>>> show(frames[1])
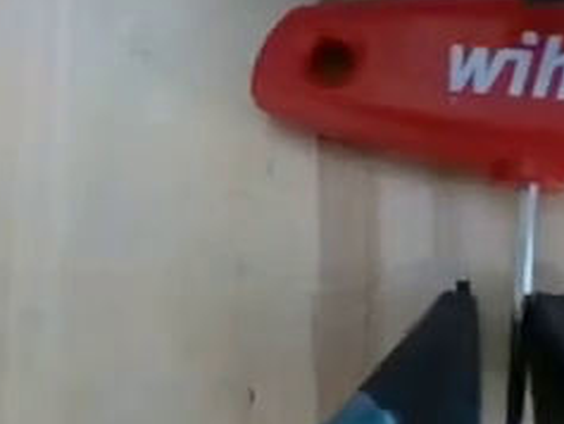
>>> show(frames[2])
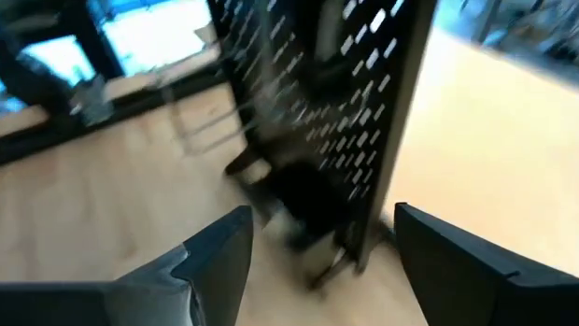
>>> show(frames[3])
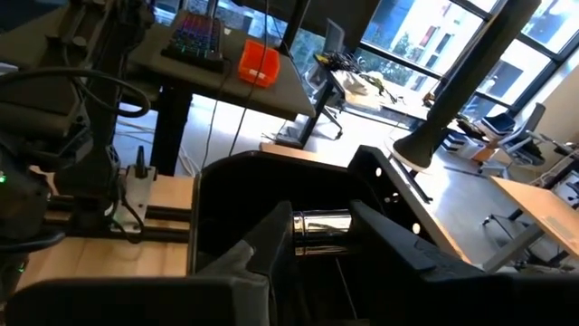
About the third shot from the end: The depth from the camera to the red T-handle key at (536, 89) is 0.087 m.
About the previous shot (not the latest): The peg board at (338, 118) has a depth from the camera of 0.268 m.
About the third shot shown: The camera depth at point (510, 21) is 1.345 m.
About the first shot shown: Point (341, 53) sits 0.095 m from the camera.
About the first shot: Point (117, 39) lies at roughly 0.103 m from the camera.
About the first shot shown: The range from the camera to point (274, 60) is 0.095 m.
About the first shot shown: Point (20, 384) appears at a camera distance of 0.099 m.
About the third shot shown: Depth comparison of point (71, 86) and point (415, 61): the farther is point (415, 61).
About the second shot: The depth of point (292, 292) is 0.407 m.
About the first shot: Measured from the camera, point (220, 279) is 0.098 m away.
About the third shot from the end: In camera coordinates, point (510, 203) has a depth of 0.093 m.
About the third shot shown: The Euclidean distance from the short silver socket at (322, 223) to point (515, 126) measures 5.108 m.
